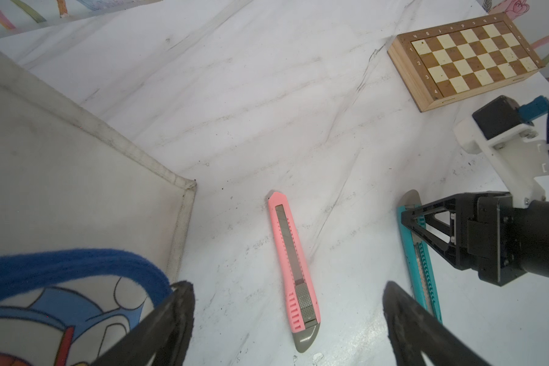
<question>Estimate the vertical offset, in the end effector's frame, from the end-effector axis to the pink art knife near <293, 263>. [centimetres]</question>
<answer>Down by 9.9 centimetres.</answer>
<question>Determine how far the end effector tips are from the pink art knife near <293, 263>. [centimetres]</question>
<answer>14.4 centimetres.</answer>
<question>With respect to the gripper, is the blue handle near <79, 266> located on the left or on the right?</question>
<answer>Left.</answer>
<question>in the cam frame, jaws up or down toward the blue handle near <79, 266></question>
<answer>Up.</answer>
